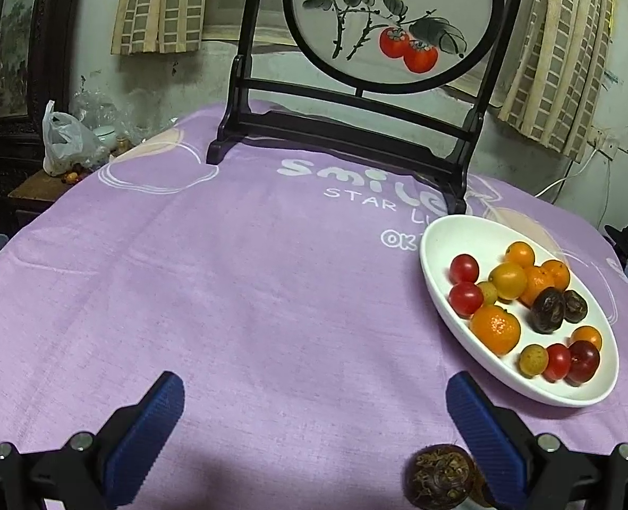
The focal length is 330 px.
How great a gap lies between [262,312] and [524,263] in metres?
0.28

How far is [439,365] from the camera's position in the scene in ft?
0.70

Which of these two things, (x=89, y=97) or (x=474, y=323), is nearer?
(x=474, y=323)

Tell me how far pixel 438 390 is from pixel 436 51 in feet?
1.21

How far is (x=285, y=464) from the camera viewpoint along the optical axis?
144 millimetres

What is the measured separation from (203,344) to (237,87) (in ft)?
1.19

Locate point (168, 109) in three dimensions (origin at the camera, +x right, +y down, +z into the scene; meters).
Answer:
(-0.525, -0.537, 1.021)

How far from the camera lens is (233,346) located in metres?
0.20

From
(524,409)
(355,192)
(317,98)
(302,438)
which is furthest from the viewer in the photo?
(317,98)

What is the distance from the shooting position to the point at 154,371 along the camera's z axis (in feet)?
0.55

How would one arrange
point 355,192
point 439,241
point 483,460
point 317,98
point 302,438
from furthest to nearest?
1. point 317,98
2. point 355,192
3. point 439,241
4. point 302,438
5. point 483,460

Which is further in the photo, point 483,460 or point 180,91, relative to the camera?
point 180,91

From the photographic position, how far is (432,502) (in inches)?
4.95

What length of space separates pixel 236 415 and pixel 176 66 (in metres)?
1.16

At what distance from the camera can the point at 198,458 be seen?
5.36 inches

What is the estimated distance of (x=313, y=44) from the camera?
387 millimetres

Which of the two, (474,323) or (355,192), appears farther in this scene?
(355,192)

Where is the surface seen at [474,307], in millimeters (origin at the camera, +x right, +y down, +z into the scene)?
(130, 40, 238)

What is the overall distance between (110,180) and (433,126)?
0.41 meters

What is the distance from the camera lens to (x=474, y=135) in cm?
38.6

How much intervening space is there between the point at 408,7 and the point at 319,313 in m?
0.37

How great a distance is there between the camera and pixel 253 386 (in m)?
0.18

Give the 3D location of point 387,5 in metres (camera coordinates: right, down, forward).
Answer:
(0.091, -0.317, 0.316)
